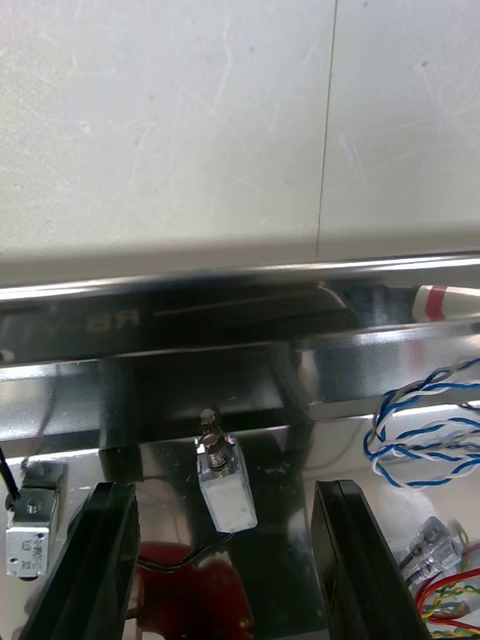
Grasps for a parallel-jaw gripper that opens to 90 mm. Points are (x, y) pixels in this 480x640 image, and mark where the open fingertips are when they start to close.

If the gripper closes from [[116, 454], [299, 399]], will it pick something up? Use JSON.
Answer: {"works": false, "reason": "slips"}

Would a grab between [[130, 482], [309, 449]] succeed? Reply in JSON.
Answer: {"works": true}

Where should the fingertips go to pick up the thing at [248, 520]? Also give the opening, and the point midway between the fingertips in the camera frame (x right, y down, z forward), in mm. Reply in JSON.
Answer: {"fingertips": [[161, 487], [283, 457]], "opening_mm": 35, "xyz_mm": [-2, 45, 108]}

